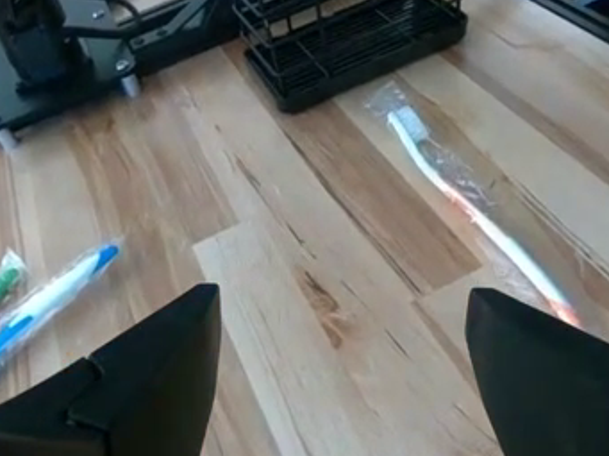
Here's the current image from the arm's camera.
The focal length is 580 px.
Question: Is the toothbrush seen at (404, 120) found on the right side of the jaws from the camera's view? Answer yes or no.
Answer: Yes

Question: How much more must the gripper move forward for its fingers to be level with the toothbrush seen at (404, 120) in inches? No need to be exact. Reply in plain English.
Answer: 11 inches more.

